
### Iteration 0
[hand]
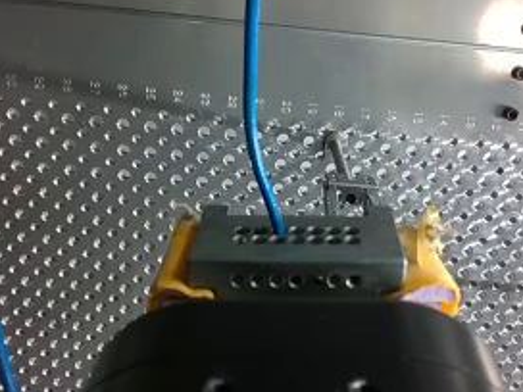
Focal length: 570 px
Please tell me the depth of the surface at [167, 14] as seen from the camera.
Its depth is about 414 mm.
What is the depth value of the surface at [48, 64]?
Estimated at 432 mm.

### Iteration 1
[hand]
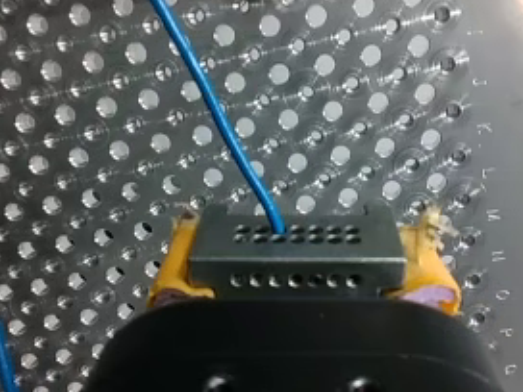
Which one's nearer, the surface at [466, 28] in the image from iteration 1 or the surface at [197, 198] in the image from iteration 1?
That's the surface at [466, 28] in the image from iteration 1.
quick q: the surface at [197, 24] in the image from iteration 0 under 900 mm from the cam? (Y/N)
Y
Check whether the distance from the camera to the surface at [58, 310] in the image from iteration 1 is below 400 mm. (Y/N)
Y
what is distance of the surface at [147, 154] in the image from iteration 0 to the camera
Roughly 448 mm.
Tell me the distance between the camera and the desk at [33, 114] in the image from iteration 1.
272 mm, roughly.
